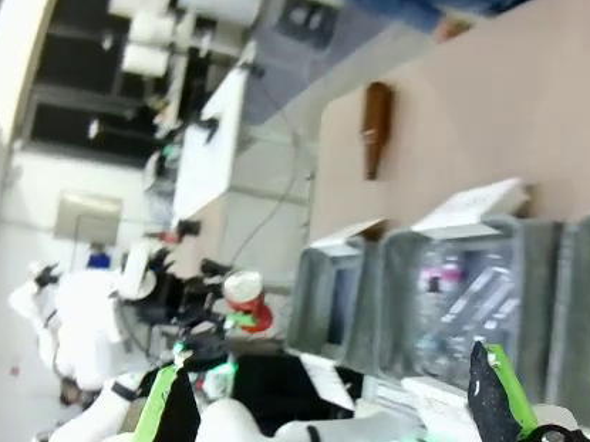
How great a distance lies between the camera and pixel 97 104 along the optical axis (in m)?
5.593

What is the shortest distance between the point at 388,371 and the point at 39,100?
5722mm

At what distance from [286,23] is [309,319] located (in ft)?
9.782

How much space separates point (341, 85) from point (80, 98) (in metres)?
3.569

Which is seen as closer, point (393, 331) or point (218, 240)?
point (393, 331)

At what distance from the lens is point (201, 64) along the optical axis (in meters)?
4.782

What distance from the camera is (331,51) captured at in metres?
3.567

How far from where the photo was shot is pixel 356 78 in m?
3.179

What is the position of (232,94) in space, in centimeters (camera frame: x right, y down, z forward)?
(-26.2, -53.0, 213.6)

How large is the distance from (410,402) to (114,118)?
537.0 cm

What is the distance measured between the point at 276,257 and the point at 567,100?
223.2cm

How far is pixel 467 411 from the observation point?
0.559 m

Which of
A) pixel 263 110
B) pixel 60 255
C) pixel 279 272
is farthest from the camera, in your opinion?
pixel 60 255

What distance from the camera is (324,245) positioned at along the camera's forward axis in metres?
0.980

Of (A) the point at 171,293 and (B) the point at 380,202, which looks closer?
(A) the point at 171,293

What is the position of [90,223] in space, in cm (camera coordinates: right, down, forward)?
(-226.0, 1.5, 547.1)

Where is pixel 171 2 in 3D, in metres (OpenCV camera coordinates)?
(-1.338, -2.369, 5.202)

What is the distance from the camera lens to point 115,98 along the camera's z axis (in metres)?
5.674

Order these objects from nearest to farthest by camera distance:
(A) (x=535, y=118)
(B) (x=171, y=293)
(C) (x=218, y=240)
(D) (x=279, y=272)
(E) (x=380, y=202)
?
(A) (x=535, y=118)
(B) (x=171, y=293)
(E) (x=380, y=202)
(C) (x=218, y=240)
(D) (x=279, y=272)

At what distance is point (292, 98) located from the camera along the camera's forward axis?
409.9cm

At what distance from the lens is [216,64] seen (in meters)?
4.779

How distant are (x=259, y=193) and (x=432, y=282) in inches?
81.14
